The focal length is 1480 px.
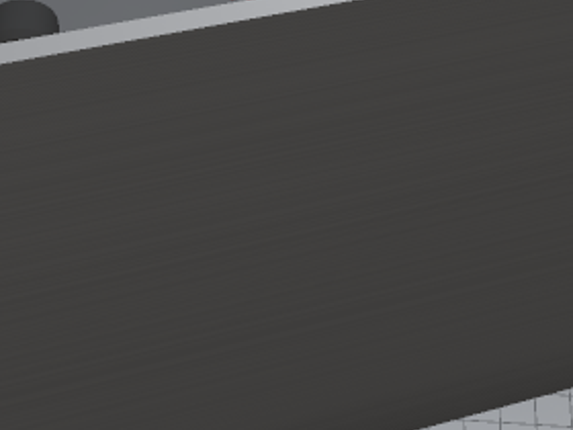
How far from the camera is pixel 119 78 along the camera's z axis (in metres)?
0.35

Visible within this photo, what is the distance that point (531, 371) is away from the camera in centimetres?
52.6

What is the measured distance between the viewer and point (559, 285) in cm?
48.6

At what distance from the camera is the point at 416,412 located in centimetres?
52.2

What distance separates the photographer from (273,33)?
35.2 cm

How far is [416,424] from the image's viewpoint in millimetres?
529
